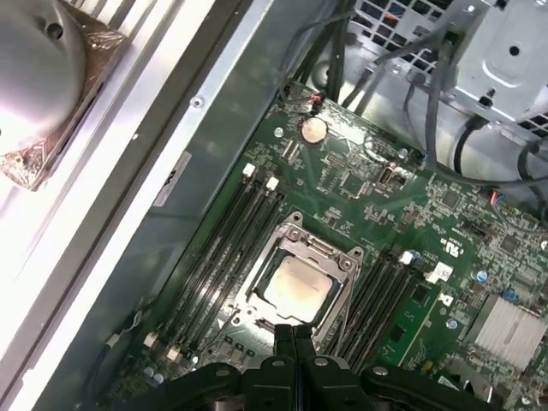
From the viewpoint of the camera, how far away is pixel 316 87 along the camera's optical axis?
291 mm

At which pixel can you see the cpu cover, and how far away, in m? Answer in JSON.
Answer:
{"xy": [321, 250], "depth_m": 0.263}

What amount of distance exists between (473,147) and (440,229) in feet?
0.259

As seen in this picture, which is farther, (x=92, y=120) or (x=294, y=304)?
(x=92, y=120)

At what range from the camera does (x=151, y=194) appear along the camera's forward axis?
12.2 centimetres

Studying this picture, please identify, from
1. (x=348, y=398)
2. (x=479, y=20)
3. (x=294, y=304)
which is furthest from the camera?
(x=294, y=304)

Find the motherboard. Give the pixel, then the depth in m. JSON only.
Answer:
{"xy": [360, 171], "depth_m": 0.272}

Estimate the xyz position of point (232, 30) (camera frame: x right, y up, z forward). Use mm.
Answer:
(-15, 66, 124)

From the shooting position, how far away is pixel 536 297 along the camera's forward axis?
267mm

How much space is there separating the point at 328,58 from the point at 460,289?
219mm

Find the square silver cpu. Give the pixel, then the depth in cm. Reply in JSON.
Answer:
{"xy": [295, 285], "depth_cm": 26.0}

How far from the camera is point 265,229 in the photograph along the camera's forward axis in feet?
0.878

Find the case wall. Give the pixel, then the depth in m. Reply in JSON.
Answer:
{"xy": [198, 163], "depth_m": 0.188}

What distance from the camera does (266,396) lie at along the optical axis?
9.3 centimetres

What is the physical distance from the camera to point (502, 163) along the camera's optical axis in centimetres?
28.6

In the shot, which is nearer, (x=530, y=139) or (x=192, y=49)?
(x=192, y=49)

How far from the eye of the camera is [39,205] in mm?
296

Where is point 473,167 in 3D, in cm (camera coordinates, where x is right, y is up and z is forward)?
(17.1, 3.5, 28.5)

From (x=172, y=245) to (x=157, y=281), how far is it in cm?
4.1

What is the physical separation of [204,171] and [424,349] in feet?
0.715

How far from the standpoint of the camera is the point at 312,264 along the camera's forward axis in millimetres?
262
